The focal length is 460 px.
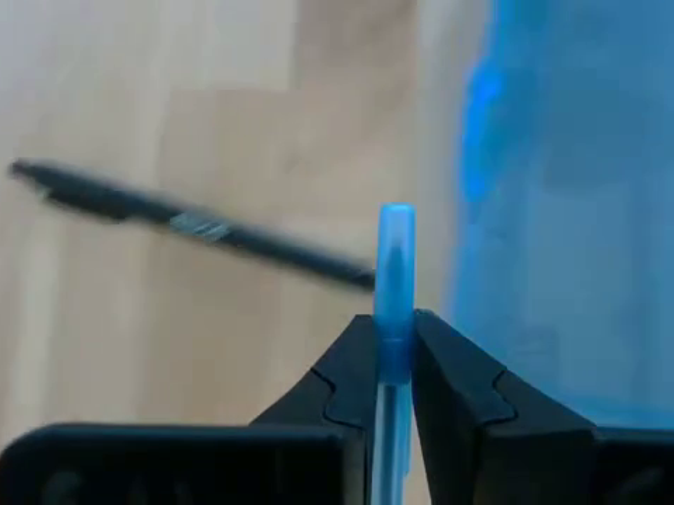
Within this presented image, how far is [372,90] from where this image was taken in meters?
0.171

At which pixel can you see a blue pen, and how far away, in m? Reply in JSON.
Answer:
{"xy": [395, 302], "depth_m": 0.096}

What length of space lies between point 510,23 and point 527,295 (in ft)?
0.340

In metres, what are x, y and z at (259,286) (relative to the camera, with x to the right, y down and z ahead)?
(-0.028, 0.012, 0.161)

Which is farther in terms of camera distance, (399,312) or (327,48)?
(327,48)

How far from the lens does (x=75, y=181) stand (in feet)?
0.522

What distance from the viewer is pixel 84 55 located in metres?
0.167

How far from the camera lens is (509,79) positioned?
0.173 meters

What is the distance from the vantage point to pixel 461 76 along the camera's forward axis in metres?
0.172

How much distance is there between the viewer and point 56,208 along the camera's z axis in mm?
161

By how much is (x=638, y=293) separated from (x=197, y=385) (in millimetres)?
162

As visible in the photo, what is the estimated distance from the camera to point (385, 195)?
0.167 m

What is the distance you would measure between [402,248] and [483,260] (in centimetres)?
7.8

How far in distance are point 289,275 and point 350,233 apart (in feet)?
0.087

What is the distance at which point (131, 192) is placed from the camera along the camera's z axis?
0.527ft

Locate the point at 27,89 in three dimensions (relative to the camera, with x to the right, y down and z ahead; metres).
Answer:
(-0.114, -0.060, 0.165)
